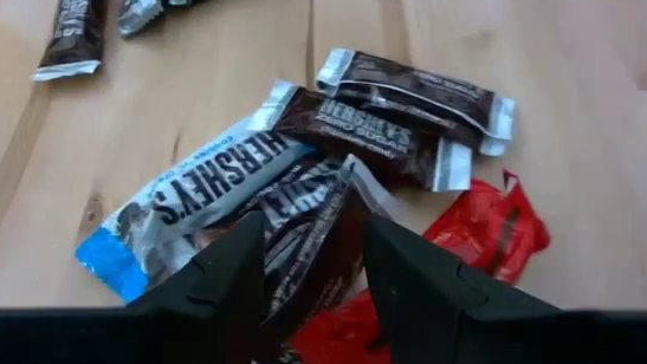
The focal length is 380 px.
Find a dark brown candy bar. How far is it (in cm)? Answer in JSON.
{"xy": [427, 101], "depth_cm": 14.7}
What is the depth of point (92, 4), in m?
0.189
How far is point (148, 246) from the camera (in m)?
0.125
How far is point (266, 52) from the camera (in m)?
0.178
